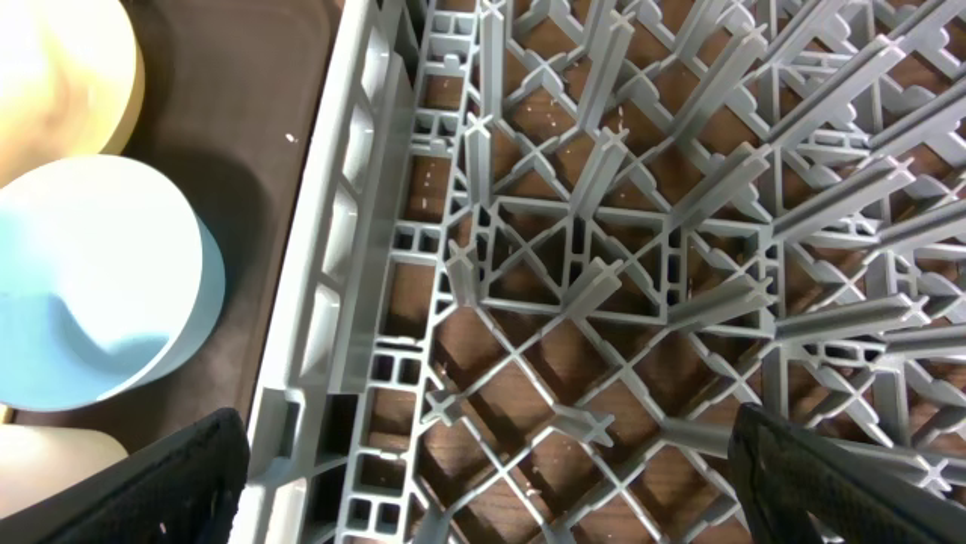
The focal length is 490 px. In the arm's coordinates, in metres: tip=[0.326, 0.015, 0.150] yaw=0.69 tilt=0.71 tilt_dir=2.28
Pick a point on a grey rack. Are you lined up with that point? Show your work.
Grey rack: pixel (604, 227)
Going straight down, the gripper lands at: (486, 426)
Offset right in the picture ≈ 0.064 m
Offset up in the picture ≈ 0.103 m
Picture right, in the arm's axes = (cos(yaw), sin(yaw)) = (cos(0.69), sin(0.69)) = (0.771, 0.637)
Picture up, in the arm's axes = (-sin(yaw), cos(yaw)) = (-0.637, 0.771)
Move = offset right · picture right + offset up · picture up = 0.064 · (0.771, 0.637) + 0.103 · (-0.637, 0.771) = (-0.016, 0.120) m
Goal = tip + move = (0.326, 0.015) + (-0.016, 0.120) = (0.310, 0.135) m
Distance to move = √((-0.016)² + 0.120²) = 0.121 m
Lined up (within 0.02 m)? 0.121 ≥ 0.02, so no
